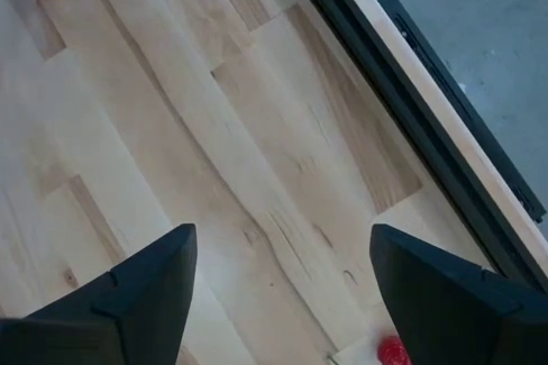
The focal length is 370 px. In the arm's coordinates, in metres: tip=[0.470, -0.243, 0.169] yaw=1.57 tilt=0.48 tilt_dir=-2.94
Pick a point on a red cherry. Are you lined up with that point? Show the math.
Red cherry: pixel (393, 357)
Where the gripper would land: (296, 225)
Error right in the image ≈ 0.068 m
Error up in the image ≈ -0.094 m
Image right, in the arm's axes = (cos(yaw), sin(yaw)) = (cos(1.57), sin(1.57)) = (0.001, 1.000)
Image up, in the arm's axes = (-sin(yaw), cos(yaw)) = (-1.000, 0.001)
Move = error right × image right + error up × image up = 0.068 × (0.001, 1.000) + (-0.094) × (-1.000, 0.001) = (0.094, 0.068) m
Goal = tip + move = (0.470, -0.243) + (0.094, 0.068) = (0.564, -0.175) m
Distance to move = √(0.094² + 0.068²) = 0.116 m
Lined up (within 0.02 m)? 0.116 ≥ 0.02, so no
